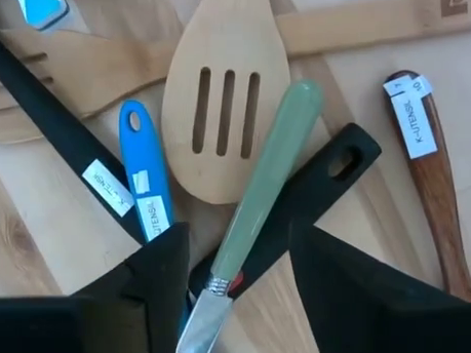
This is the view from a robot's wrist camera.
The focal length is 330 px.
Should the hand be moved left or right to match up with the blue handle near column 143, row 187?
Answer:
Left for the blue handle near column 143, row 187.
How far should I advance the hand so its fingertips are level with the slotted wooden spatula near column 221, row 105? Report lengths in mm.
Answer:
67mm from the fingertips.
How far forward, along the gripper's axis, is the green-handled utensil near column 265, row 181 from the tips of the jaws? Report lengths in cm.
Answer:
Estimated 4.5cm.
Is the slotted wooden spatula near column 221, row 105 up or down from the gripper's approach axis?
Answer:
It's up.
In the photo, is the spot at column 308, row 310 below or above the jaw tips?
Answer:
In the photo, the spot at column 308, row 310 is below the jaw tips.
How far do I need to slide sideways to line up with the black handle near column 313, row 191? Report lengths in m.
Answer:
It comes to 0.038m right.
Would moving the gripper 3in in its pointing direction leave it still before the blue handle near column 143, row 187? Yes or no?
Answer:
No.
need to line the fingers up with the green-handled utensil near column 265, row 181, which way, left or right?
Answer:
Right, as far as I can tell.
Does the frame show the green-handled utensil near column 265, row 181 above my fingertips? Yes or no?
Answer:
Yes.
